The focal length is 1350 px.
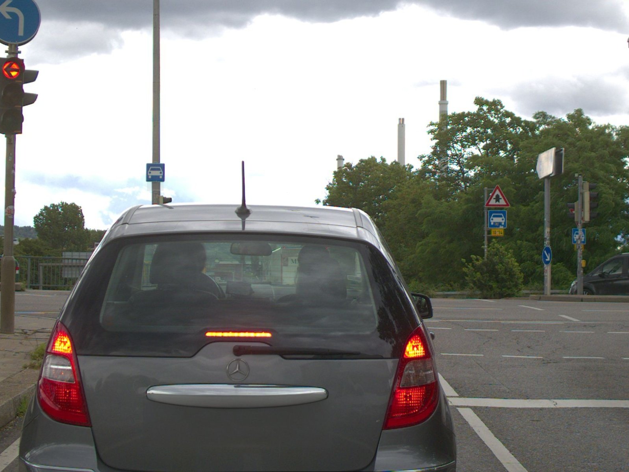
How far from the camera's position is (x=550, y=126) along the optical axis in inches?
2391

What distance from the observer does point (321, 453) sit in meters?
5.05

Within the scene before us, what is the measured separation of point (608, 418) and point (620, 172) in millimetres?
44024

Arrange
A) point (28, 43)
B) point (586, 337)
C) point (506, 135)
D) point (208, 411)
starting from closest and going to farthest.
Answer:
1. point (208, 411)
2. point (28, 43)
3. point (586, 337)
4. point (506, 135)

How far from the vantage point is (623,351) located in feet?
55.5

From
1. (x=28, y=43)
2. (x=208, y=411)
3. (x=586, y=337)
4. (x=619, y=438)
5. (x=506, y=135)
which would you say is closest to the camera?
(x=208, y=411)

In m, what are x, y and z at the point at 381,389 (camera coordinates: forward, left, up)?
(5.07, -0.25, -0.57)

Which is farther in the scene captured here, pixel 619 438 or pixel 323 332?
pixel 619 438

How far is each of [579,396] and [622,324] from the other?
975cm

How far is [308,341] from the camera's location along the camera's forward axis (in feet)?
18.2

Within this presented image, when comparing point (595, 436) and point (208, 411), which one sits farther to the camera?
point (595, 436)

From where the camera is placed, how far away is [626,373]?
14170 mm

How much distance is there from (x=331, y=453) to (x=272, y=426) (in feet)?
0.83

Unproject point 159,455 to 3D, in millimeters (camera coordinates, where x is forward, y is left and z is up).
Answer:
(5075, 585, -820)

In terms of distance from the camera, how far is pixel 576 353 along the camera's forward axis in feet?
54.0

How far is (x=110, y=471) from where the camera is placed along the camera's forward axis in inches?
199

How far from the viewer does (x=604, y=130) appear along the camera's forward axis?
194 ft

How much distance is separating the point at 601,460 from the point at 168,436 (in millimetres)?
4446

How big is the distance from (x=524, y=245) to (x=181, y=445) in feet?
167

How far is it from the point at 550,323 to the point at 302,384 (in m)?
16.6

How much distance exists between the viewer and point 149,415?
5.06 m

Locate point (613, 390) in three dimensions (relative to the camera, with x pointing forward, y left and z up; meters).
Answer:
(12.60, -2.79, -1.43)

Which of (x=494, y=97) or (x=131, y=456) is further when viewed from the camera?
(x=494, y=97)
